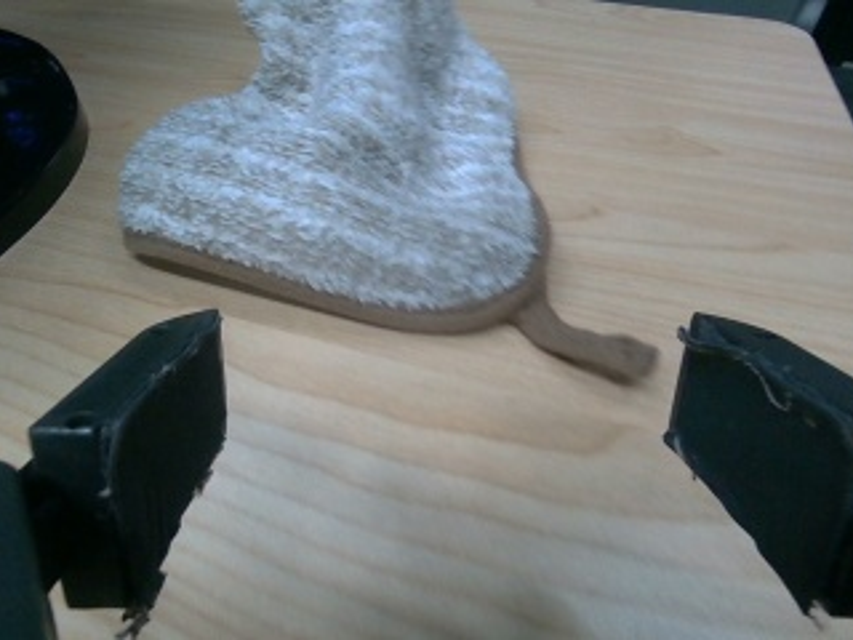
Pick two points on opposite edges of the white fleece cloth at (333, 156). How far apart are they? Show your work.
True size ~ 13.6 cm
Edge pixels: (129, 156), (513, 156)
Size in pixels = 513 - 129 = 384 px
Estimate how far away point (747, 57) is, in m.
0.326
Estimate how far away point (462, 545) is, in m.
0.130
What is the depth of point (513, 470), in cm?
14.4
